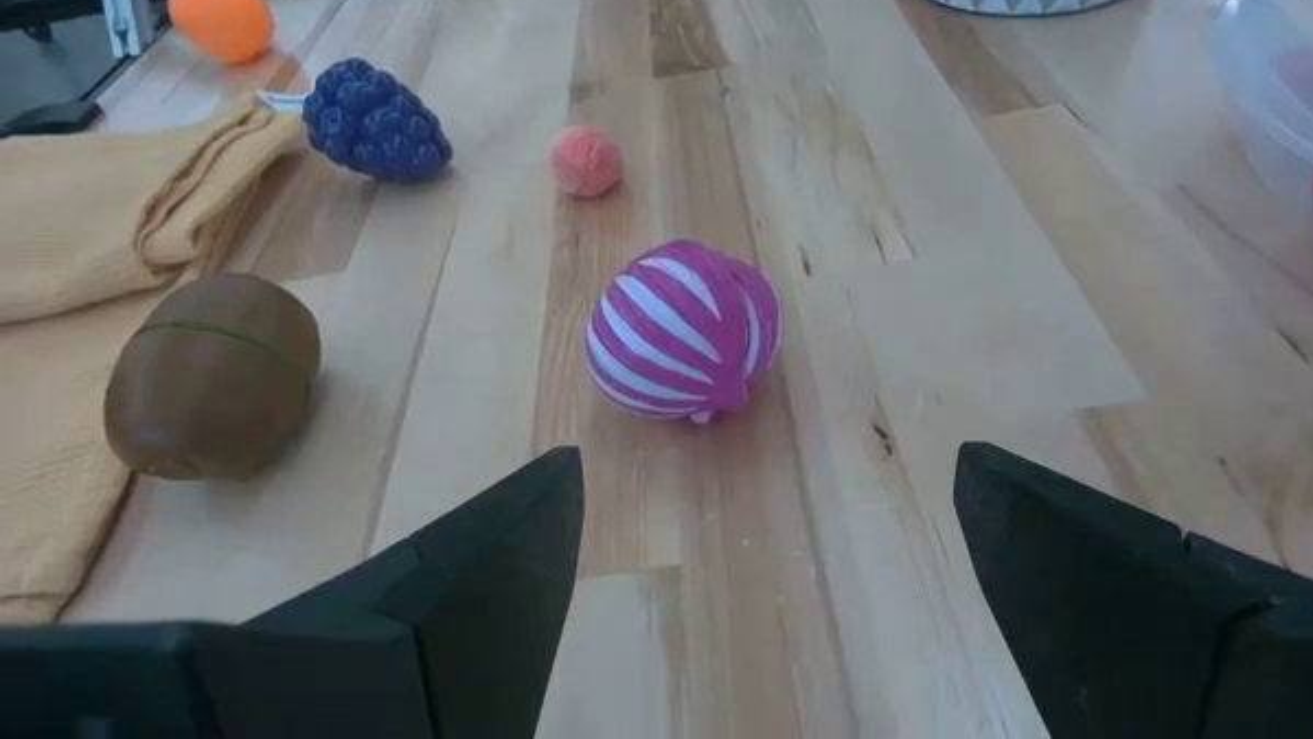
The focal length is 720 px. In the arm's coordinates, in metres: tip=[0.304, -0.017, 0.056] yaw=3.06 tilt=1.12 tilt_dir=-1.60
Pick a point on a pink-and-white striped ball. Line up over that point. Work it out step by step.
Pink-and-white striped ball: at (682, 332)
Where the gripper would land: (787, 654)
Error right in the image ≈ -0.020 m
Error up in the image ≈ 0.066 m
Image right, in the arm's axes = (cos(yaw), sin(yaw)) = (cos(3.06), sin(3.06)) = (-0.997, 0.082)
Image up, in the arm's axes = (-sin(yaw), cos(yaw)) = (-0.082, -0.997)
Move = error right * image right + error up * image up = -0.020 * (-0.997, 0.082) + 0.066 * (-0.082, -0.997) = (0.015, -0.067) m
Goal = tip + move = (0.304, -0.017) + (0.015, -0.067) = (0.319, -0.084) m
Distance to move = sqrt(0.015^2 + (-0.067)^2) = 0.069 m
Lined up already (within 0.02 m)? 0.069 >= 0.02, so no
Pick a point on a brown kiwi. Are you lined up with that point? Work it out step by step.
Brown kiwi: at (209, 373)
Where the gripper would land: (787, 654)
Error right in the image ≈ -0.155 m
Error up in the image ≈ 0.071 m
Image right, in the arm's axes = (cos(yaw), sin(yaw)) = (cos(3.06), sin(3.06)) = (-0.997, 0.082)
Image up, in the arm's axes = (-sin(yaw), cos(yaw)) = (-0.082, -0.997)
Move = error right * image right + error up * image up = -0.155 * (-0.997, 0.082) + 0.071 * (-0.082, -0.997) = (0.149, -0.083) m
Goal = tip + move = (0.304, -0.017) + (0.149, -0.083) = (0.453, -0.100) m
Distance to move = sqrt(0.149^2 + (-0.083)^2) = 0.171 m
Lined up (within 0.02 m)? 0.171 >= 0.02, so no
